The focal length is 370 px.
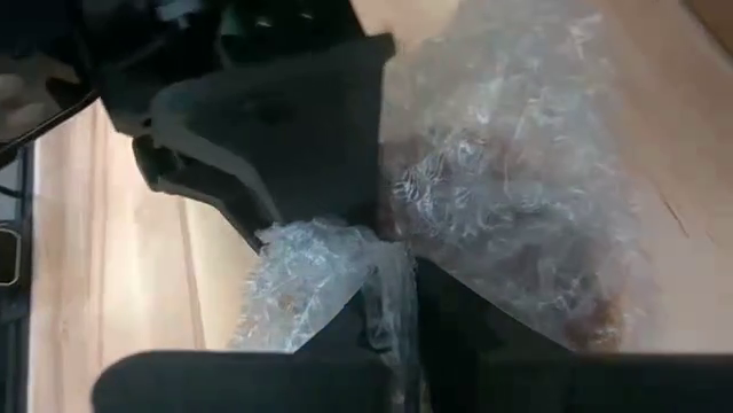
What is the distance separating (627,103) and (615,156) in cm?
2.7

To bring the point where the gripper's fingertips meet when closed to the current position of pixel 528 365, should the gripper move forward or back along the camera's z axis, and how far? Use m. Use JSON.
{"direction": "back", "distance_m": 0.066}

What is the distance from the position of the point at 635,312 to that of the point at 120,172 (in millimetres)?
291

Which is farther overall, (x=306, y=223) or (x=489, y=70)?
(x=489, y=70)

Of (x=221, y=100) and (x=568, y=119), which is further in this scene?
(x=568, y=119)

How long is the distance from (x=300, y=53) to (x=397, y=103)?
112 mm

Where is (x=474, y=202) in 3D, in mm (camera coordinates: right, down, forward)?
(45, -2, 157)

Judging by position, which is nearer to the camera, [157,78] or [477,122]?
[157,78]

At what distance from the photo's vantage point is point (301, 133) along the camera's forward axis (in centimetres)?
9.7

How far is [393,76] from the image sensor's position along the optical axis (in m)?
0.204

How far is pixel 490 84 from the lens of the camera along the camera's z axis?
18.6 cm

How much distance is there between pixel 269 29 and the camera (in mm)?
91

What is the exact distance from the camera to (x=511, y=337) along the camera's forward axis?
0.061 meters

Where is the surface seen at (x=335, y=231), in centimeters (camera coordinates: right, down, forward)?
(-1.0, 0.7, 10.9)

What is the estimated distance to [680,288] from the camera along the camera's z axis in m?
0.147

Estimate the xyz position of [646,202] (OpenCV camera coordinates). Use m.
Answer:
(0.119, -0.002, 0.158)

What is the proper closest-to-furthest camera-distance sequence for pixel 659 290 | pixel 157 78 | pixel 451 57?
pixel 157 78
pixel 659 290
pixel 451 57

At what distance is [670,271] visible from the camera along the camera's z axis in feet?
0.490

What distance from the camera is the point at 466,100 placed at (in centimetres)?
18.7

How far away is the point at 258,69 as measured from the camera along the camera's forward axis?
0.088m

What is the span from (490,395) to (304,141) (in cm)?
7.2

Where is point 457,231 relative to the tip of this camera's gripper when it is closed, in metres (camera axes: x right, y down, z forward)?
(0.026, -0.009, 0.042)

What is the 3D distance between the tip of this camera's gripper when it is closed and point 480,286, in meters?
0.052

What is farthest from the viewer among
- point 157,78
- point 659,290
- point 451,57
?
point 451,57

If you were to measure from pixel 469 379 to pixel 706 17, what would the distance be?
211 millimetres

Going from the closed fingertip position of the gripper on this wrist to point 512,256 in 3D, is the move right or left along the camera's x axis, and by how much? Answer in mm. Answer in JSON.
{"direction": "right", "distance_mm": 48}

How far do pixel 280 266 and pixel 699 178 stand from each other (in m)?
0.174
